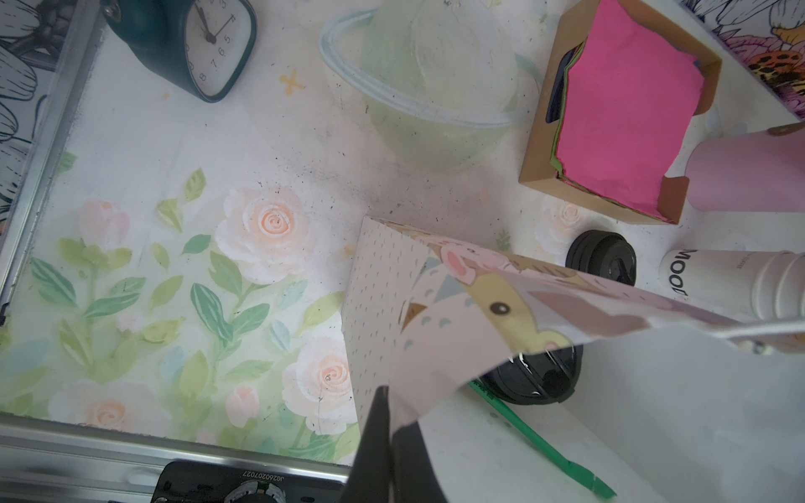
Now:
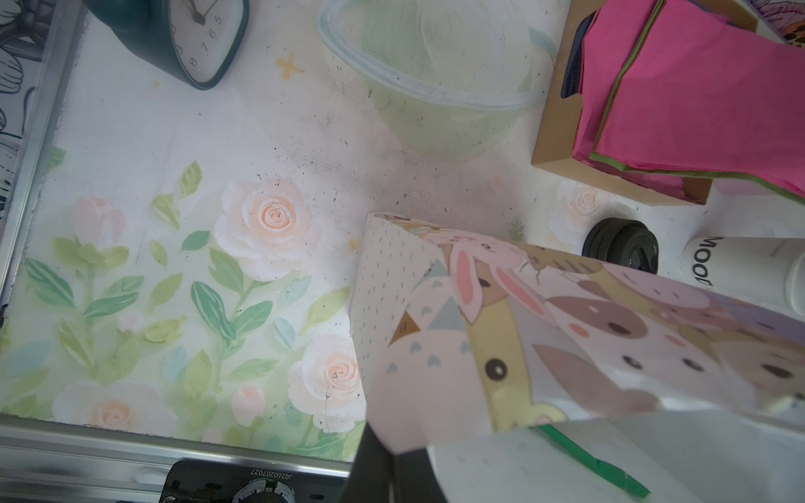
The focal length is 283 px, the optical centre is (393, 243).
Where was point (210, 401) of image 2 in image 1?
[205, 401]
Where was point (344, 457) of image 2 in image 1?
[335, 460]
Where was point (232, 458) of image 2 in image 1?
[224, 459]
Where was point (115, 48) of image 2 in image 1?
[128, 61]
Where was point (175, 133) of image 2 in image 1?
[182, 142]
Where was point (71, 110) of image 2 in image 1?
[83, 118]
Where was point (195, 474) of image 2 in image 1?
[187, 475]
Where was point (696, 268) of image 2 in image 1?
[672, 279]
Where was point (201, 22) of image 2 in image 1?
[212, 41]
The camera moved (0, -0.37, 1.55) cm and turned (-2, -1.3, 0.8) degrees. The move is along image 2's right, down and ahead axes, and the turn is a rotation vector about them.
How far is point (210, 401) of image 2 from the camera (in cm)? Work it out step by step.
In image 1: (205, 401)
Lens distortion: small, but non-square pixels can throw off triangulation
Depth by eye ≈ 28.5 cm
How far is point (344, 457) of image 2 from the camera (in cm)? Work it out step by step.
In image 1: (335, 460)
Lens distortion: small, but non-square pixels can throw off triangulation
Depth by eye ≈ 33.1 cm
